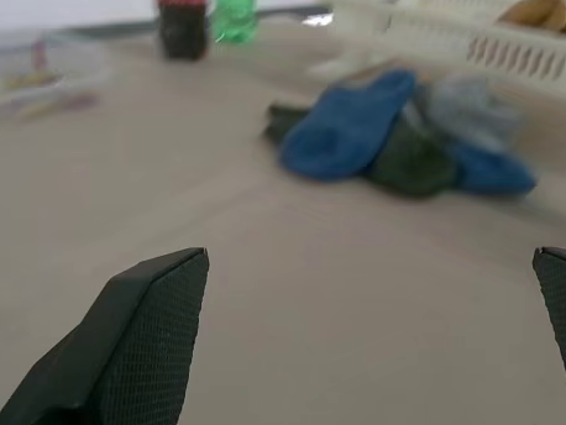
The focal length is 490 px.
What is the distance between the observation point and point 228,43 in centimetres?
69.5

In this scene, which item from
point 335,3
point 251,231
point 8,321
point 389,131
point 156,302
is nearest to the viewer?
point 156,302

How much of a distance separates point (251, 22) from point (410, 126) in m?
0.40

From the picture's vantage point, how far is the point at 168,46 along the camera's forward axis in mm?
595

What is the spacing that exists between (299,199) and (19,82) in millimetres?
291

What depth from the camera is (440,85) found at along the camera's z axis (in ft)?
1.36

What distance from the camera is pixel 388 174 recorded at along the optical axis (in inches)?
13.35

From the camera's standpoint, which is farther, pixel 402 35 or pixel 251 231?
pixel 402 35

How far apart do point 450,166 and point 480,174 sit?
2.3 centimetres

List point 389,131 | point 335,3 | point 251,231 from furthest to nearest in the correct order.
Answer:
point 335,3 > point 389,131 > point 251,231

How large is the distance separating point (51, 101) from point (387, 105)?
11.08 inches

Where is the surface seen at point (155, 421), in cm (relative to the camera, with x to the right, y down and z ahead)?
(-1.9, 3.1, 7.3)

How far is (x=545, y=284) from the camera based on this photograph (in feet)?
0.32

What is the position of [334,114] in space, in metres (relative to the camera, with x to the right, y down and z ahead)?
(0.041, -0.077, 0.386)

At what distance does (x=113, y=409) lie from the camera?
6.2 centimetres

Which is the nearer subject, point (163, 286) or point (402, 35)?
point (163, 286)

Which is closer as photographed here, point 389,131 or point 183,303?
point 183,303

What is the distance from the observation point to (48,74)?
18.89 inches

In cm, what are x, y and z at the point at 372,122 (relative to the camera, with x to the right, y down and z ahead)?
(6.9, -6.9, 37.5)

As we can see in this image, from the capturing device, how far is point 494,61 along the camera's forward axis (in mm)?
410

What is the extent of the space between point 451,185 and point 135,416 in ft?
1.05

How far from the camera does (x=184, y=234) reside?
0.939 feet

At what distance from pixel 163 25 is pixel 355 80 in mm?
229
